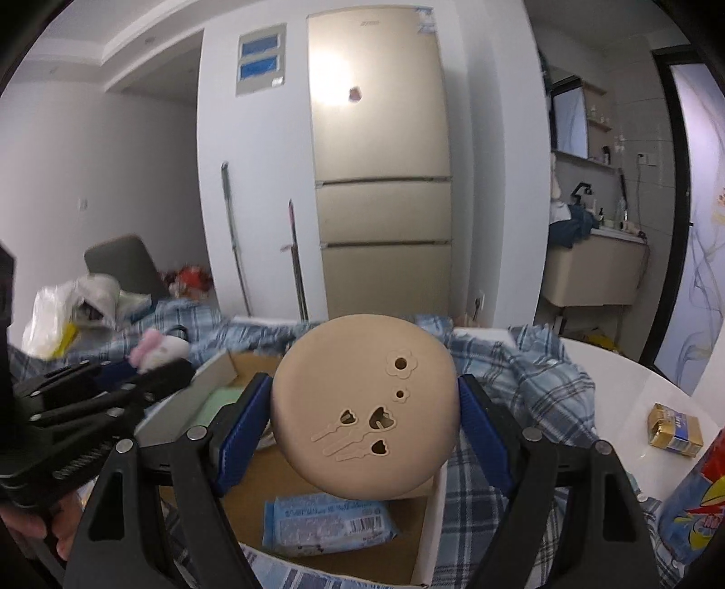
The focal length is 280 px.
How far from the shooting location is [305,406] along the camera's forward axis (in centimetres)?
10.1

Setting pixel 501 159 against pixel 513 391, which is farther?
pixel 501 159

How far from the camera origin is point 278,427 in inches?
3.88

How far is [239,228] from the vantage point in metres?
1.60

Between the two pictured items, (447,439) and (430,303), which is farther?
(430,303)

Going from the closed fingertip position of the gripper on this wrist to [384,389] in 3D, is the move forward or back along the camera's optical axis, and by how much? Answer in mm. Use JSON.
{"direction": "back", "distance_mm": 24}

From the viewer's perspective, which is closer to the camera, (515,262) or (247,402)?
(247,402)

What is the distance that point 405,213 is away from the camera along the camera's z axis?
101.1 centimetres

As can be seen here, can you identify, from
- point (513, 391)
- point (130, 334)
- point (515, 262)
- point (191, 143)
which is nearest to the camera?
point (513, 391)

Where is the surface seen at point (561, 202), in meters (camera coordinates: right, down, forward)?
(0.936, -0.470, 0.997)

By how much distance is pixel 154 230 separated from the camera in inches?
89.23

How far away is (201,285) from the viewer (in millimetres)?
2624

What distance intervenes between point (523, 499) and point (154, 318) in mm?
513

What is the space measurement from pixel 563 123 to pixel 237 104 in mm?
2349

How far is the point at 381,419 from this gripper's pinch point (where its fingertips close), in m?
0.03

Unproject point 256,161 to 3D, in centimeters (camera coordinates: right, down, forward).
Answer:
(-62.8, -84.4, 142.5)

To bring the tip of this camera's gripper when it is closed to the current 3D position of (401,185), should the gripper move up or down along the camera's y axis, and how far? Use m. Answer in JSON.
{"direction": "up", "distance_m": 0.475}

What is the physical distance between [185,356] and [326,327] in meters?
0.10

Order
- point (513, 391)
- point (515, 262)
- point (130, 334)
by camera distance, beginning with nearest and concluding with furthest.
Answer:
point (513, 391) → point (130, 334) → point (515, 262)

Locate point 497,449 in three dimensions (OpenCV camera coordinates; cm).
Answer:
(4.1, 4.4, 6.9)

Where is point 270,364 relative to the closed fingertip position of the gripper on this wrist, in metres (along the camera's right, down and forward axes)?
(-0.098, 0.030, 0.152)

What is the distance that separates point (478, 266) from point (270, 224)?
4.051 feet

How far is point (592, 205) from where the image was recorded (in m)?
1.24

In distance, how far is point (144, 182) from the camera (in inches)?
79.35

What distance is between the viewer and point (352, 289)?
1156 mm

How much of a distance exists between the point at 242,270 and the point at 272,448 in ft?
5.54
